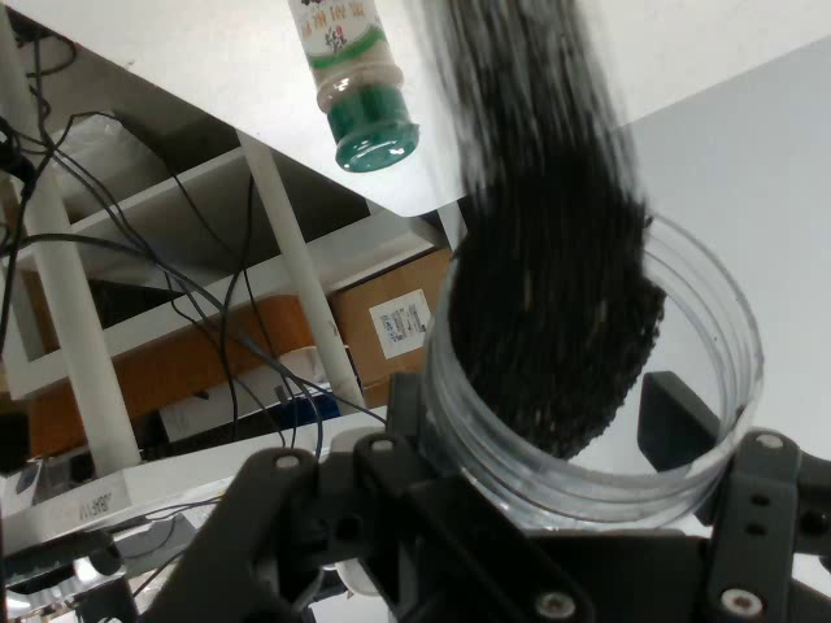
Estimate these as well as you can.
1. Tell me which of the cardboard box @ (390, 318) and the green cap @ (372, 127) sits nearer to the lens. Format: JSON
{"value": "green cap"}
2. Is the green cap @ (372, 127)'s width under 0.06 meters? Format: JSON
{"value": true}
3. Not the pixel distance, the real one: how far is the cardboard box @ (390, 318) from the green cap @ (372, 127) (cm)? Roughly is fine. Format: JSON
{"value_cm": 102}
